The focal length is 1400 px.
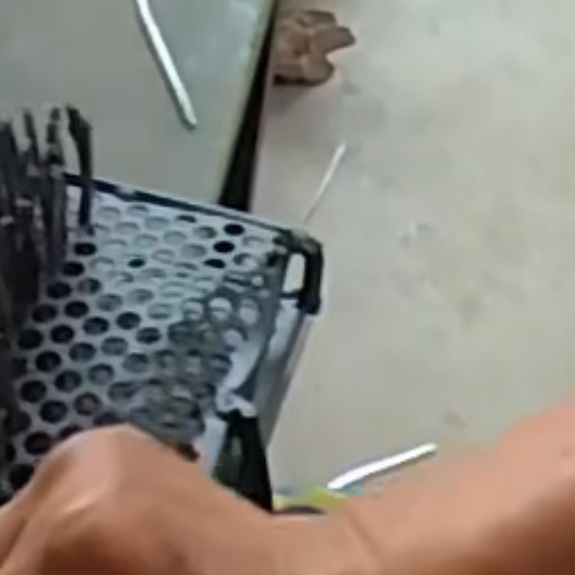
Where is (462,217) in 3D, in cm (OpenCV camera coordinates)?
(16.0, -6.5, 129.7)

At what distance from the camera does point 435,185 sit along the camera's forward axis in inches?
51.84

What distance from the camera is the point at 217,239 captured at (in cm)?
48.0

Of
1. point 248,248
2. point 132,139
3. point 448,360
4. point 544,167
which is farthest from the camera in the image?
point 544,167

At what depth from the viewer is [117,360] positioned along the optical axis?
0.433 metres

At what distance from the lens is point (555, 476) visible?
32.1 cm

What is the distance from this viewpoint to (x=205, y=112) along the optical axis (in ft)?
2.045

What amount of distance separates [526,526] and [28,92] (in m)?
0.382

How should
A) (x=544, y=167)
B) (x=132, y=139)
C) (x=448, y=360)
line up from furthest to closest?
(x=544, y=167) > (x=448, y=360) > (x=132, y=139)

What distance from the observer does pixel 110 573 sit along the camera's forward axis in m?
0.276

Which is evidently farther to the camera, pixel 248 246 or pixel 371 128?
pixel 371 128

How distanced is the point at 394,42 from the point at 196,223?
0.970 meters

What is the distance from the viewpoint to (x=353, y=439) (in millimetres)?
1106

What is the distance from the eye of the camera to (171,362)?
43.5 centimetres

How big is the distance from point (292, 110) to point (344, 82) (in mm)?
67

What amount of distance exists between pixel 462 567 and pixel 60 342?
0.573 ft

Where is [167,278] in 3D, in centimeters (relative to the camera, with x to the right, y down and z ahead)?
(-4.0, -0.3, 45.9)

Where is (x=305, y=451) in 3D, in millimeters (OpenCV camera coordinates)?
(13, 126, 1097)

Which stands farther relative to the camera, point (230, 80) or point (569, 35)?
point (569, 35)

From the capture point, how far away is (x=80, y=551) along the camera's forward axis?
0.274m

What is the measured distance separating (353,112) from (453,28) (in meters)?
0.169

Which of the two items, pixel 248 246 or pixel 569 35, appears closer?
pixel 248 246

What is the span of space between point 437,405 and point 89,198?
0.688 meters
